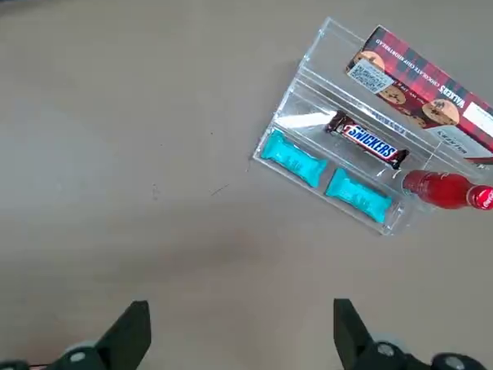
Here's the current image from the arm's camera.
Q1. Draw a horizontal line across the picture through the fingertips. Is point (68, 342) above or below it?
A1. below

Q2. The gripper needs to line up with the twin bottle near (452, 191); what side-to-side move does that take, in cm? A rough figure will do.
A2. right by 26 centimeters

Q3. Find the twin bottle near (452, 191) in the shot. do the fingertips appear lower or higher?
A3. lower

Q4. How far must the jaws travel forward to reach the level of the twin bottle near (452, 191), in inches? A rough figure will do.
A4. 11 inches

